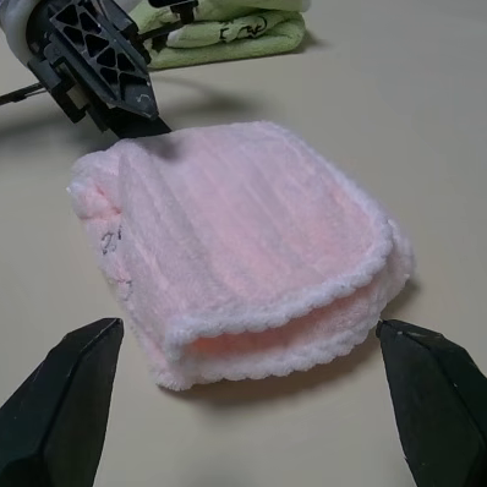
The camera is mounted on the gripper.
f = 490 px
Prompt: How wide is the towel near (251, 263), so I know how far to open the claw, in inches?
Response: around 5.0 inches

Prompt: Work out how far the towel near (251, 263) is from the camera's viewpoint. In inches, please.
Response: around 8.1 inches

